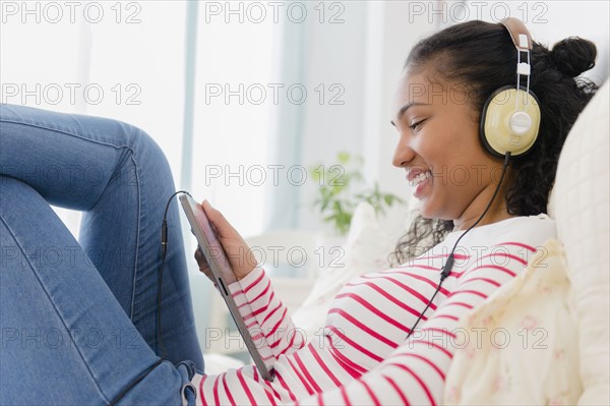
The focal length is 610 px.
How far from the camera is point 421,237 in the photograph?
123 centimetres

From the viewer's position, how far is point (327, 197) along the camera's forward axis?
2.34 meters

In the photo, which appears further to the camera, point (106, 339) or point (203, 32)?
point (203, 32)

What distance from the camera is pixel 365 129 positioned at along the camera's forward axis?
2709 mm

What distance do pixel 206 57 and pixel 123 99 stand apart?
0.36 m

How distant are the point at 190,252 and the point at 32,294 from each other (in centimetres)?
155

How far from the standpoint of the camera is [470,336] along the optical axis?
596 mm

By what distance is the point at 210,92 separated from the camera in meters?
2.30

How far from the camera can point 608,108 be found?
0.61m

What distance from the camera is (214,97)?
7.57 ft

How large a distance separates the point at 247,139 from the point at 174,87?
1.18 feet

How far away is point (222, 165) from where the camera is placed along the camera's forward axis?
233 centimetres

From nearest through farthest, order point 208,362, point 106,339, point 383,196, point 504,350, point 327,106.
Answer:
point 504,350 → point 106,339 → point 208,362 → point 383,196 → point 327,106

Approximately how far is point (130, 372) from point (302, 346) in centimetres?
34

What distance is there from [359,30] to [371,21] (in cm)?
8

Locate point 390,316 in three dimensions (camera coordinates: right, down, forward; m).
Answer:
(0.12, 0.15, 0.83)

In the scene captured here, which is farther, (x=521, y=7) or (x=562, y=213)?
(x=521, y=7)

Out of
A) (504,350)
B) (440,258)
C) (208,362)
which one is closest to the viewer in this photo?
(504,350)

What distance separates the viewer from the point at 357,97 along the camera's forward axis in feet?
8.93

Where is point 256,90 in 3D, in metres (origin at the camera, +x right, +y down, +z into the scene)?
(-0.19, -0.45, 2.44)

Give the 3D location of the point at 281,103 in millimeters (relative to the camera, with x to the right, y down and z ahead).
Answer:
(-98, -407, 2506)

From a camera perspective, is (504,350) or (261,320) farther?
(261,320)

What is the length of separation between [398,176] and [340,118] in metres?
0.38
